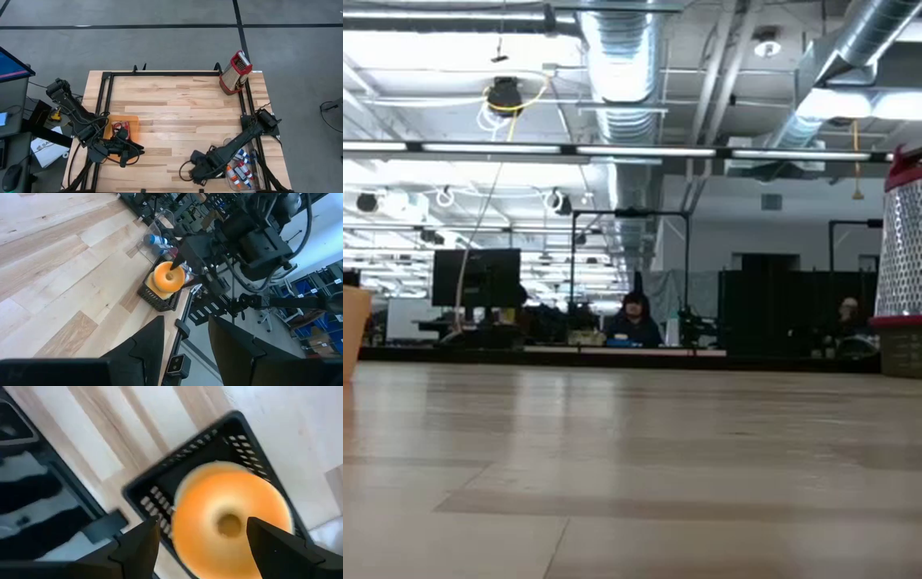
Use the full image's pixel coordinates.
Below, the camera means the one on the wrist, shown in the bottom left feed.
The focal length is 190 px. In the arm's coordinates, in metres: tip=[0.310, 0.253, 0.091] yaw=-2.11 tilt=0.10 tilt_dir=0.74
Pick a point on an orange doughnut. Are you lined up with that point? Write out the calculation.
Orange doughnut: pixel (230, 529)
Spot straight below the gripper: (204, 517)
Offset right in the image ≈ 0.016 m
Offset up in the image ≈ -0.008 m
Image right, in the arm's axes = (cos(yaw), sin(yaw)) = (cos(-2.11), sin(-2.11)) = (-0.513, -0.858)
Image up, in the arm's axes = (-sin(yaw), cos(yaw)) = (0.858, -0.513)
Move = offset right · image right + offset up · image up = 0.016 · (-0.513, -0.858) + (-0.008) · (0.858, -0.513) = (-0.015, -0.010) m
New position = tip + move = (0.310, 0.253) + (-0.015, -0.010) = (0.295, 0.243) m
Length of the move = √((-0.015)² + (-0.010)²) = 0.018 m
Lined up (within 0.02 m)? 0.018 < 0.02, so yes
